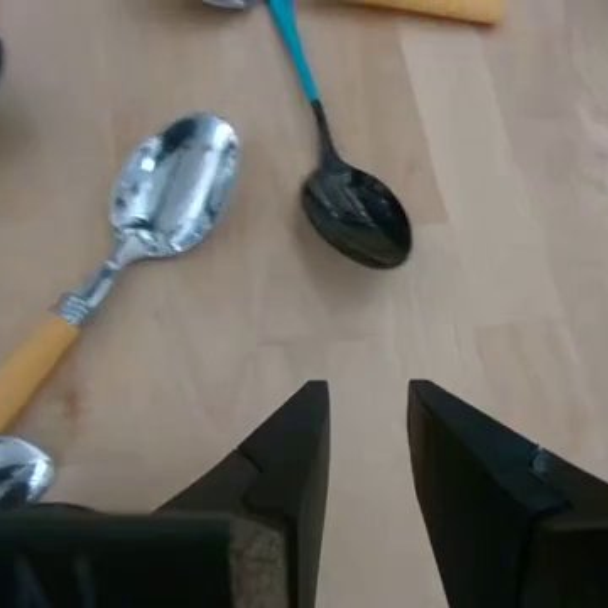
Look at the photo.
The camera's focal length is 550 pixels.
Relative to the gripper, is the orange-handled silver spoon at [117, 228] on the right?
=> No
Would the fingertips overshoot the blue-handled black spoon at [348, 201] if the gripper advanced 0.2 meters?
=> Yes
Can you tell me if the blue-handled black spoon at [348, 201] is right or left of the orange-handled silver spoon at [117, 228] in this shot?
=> right
